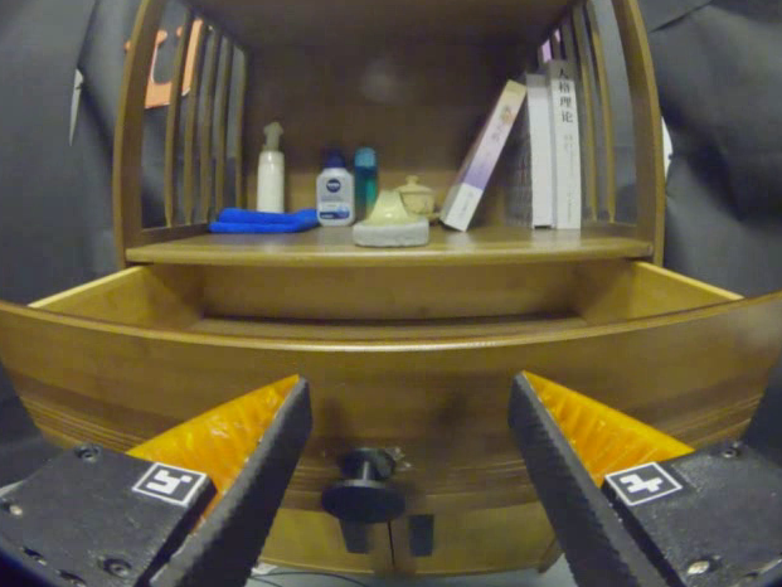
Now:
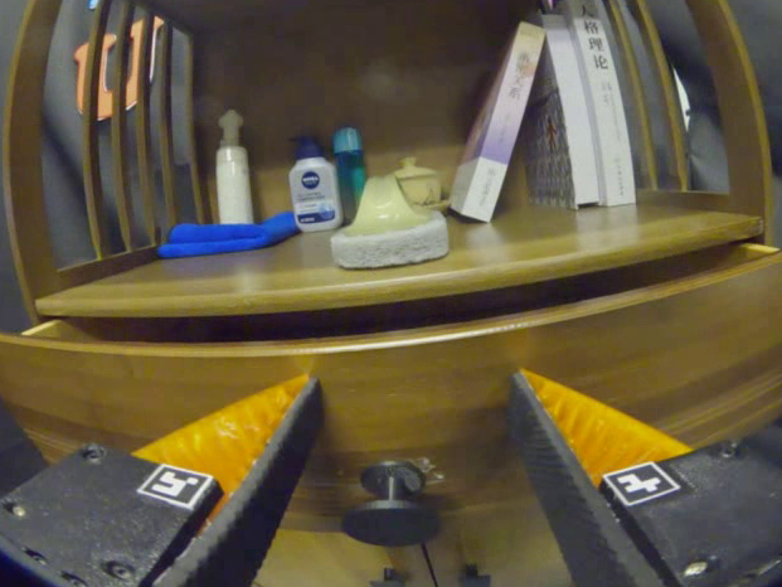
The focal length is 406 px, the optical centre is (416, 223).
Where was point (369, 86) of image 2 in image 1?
[387, 115]
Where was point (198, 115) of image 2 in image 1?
[247, 121]
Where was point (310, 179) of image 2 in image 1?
[333, 185]
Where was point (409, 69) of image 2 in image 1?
[422, 105]
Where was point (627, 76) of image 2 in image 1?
[586, 128]
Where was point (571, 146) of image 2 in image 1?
[534, 181]
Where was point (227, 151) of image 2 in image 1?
[268, 154]
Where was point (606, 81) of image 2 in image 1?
[569, 132]
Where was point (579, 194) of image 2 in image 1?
[537, 218]
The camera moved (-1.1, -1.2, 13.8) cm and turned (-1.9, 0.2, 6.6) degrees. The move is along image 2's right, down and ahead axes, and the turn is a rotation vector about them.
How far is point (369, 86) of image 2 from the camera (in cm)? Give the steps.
Match in image 1: (387, 115)
Lens distortion: too large to triangulate
Depth by eye ≈ 51.7 cm
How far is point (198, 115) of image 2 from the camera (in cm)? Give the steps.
Match in image 1: (247, 121)
Lens distortion: too large to triangulate
Depth by eye ≈ 50.6 cm
